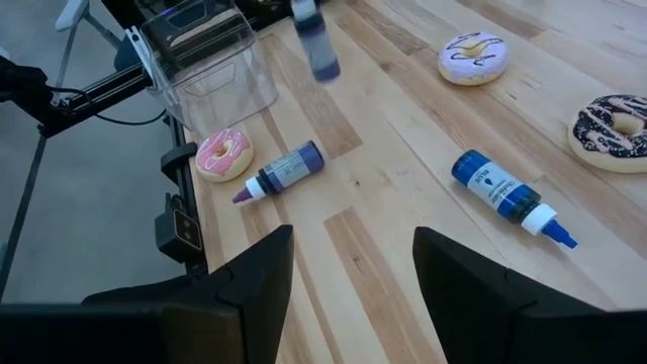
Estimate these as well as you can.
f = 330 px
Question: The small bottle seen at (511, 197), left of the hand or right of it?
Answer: Right.

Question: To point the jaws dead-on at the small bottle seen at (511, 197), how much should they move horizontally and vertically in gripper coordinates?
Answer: 6.1 inches right, 2.2 inches down.

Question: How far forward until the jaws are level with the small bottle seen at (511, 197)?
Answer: Roughly 6.7 inches.

